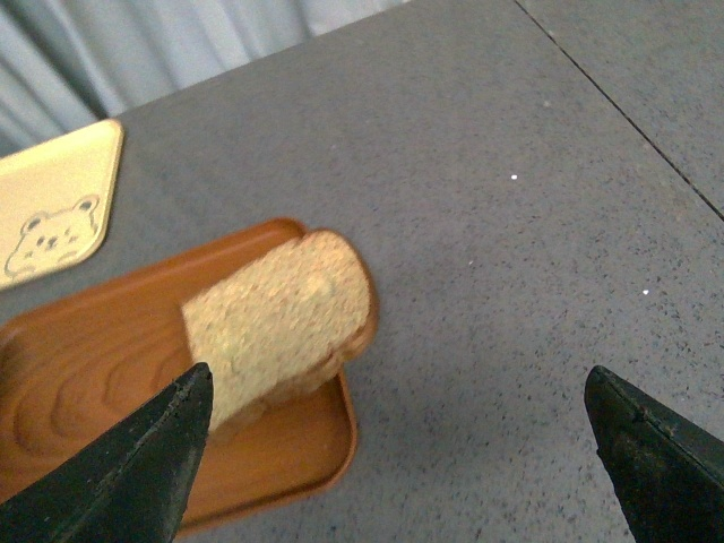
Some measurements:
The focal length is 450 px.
Relative to the end effector, the bread falls on the left.
The approach depth from the fingertips to the bread is about 0.174 m.
The side of the gripper that the wood tray at [86, 356] is on is the left.
The forward offset of the wood tray at [86, 356] from the gripper's fingertips along the gripper's pointing direction is 0.212 m.
